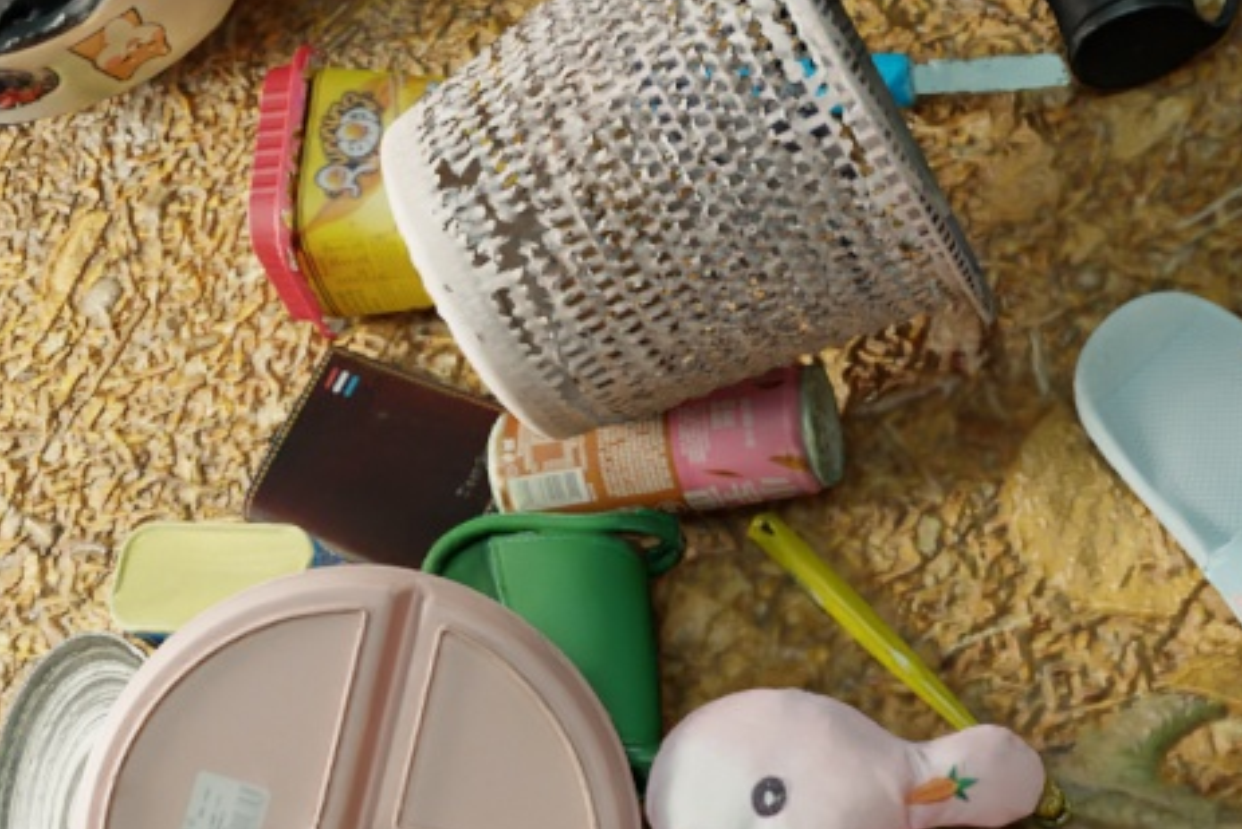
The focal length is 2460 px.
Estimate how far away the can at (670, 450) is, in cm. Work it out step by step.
Opposite edges: (490, 484), (839, 424)
Real size parallel to the image plane ≈ 15.4 cm
Size in pixels = √((839 - 490)² + (484 - 424)²) = 354 px
Depth = focal length · real size / size in pixels = 2460 · 15.4 / 354 = 107.0 cm
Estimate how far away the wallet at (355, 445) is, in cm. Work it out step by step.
Opposite edges: (285, 426), (490, 508)
Real size parallel to the image plane ≈ 10.2 cm
Size in pixels = √((490 - 285)² + (508 - 426)²) = 221 px
Depth = focal length · real size / size in pixels = 2460 · 10.2 / 221 = 113.5 cm
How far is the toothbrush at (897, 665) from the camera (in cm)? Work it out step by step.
Opposite edges: (754, 515), (1063, 820)
Real size parallel to the image plane ≈ 17.9 cm
Size in pixels = √((1063 - 754)² + (820 - 515)²) = 434 px
Depth = focal length · real size / size in pixels = 2460 · 17.9 / 434 = 101.5 cm
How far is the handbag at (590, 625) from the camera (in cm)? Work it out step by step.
Opposite edges: (644, 510), (644, 783)
Real size parallel to the image plane ≈ 11.6 cm
Size in pixels = 783 - 510 = 273 px
Depth = focal length · real size / size in pixels = 2460 · 11.6 / 273 = 104.5 cm
